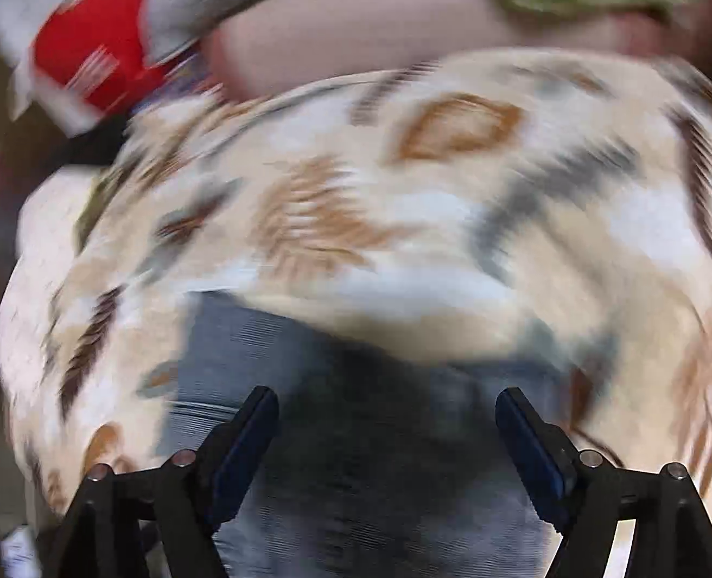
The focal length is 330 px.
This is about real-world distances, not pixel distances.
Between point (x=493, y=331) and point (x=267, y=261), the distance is 7.4 in.
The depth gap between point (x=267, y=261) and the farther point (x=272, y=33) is 5.0 in.
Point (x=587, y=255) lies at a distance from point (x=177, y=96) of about 27.6 in.
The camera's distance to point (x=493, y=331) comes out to 7.1 in.
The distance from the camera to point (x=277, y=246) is 11.0 in.
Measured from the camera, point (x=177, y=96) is 20.0 in away.
